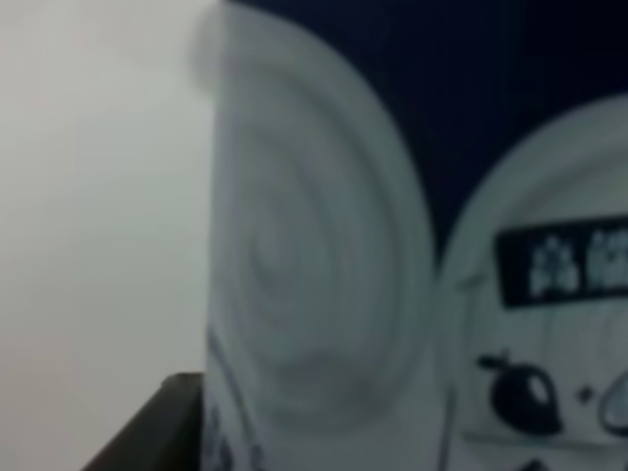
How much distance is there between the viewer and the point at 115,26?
0.410m

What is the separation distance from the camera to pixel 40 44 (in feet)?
1.355

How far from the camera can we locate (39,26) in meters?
0.416

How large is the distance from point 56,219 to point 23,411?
67 millimetres

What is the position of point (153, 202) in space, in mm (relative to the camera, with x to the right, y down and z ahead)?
(-57, -12, 387)

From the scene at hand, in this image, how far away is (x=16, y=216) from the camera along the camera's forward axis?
0.394 meters

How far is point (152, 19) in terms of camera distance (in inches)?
16.08

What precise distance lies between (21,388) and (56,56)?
12.4 centimetres

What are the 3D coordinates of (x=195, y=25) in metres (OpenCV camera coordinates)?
(-0.044, -0.079, 0.404)

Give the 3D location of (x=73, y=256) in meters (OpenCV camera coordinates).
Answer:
(-0.084, 0.007, 0.386)

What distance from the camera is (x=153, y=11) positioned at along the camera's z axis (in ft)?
1.343

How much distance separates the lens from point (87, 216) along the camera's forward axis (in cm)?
39.0

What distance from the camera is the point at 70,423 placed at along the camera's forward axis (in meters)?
0.369

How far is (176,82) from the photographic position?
1.309 ft
